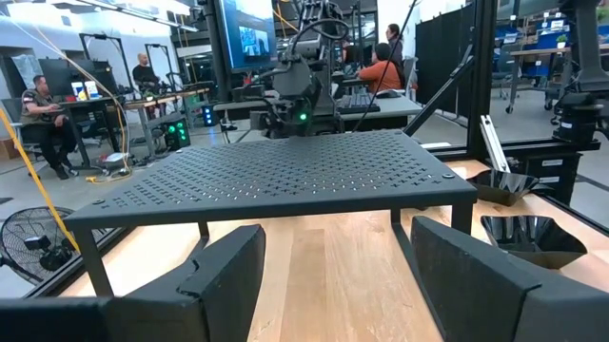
Query: Given 0.04 m, is the spot at pixel (457, 304) nearer the camera than that?
Options: No | Yes
Result: No
Query: Depth estimate for the spot at pixel (577, 252), please.
Options: 0.34 m | 0.19 m
Result: 0.34 m
Query: Depth of the spot at pixel (249, 13) from the viewer?
Options: 0.85 m | 0.53 m | 1.36 m | 2.18 m
Result: 1.36 m
Query: Can you measure the spot at pixel (104, 161) to the spot at pixel (302, 220)?
Options: 4.06 m | 8.48 m
Result: 4.06 m
Query: Check which of the spot at pixel (436, 168) and the spot at pixel (180, 77) is farther from the camera.
Options: the spot at pixel (436, 168) | the spot at pixel (180, 77)
Result: the spot at pixel (180, 77)
Query: I'm trying to tell which is farther from the camera, the spot at pixel (104, 161) or the spot at pixel (302, 220).
Options: the spot at pixel (302, 220) | the spot at pixel (104, 161)
Result: the spot at pixel (104, 161)
